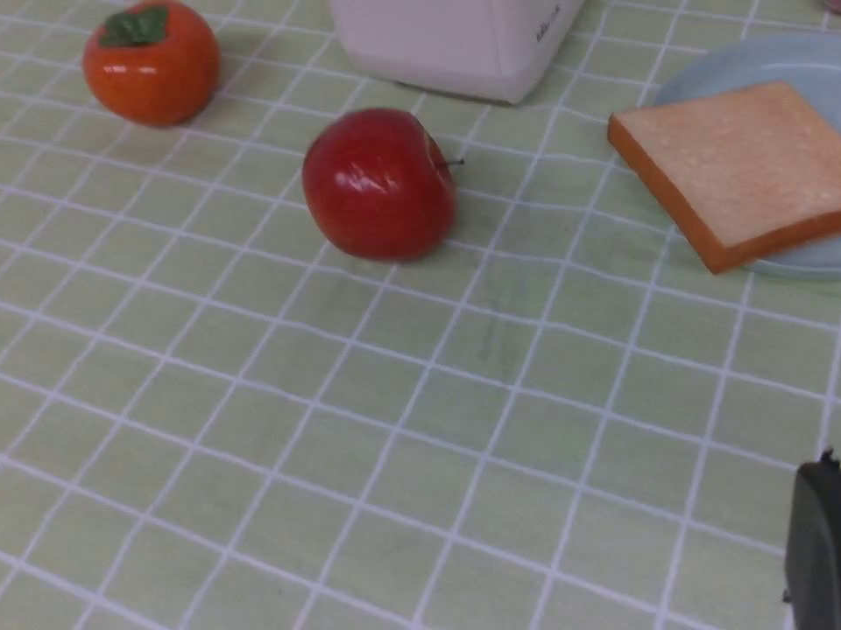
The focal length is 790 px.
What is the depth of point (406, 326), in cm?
43.2
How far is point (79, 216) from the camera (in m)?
0.518
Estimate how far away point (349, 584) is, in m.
0.353
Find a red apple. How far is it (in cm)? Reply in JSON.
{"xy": [378, 180], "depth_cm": 40.1}
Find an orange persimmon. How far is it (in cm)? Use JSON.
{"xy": [151, 51], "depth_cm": 51.3}
